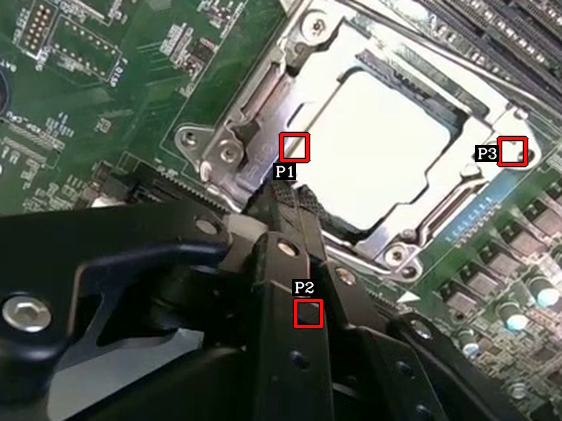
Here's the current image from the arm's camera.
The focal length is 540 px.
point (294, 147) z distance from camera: 0.169 m.
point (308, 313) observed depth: 0.095 m.
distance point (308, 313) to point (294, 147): 0.083 m.
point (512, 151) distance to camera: 0.176 m.
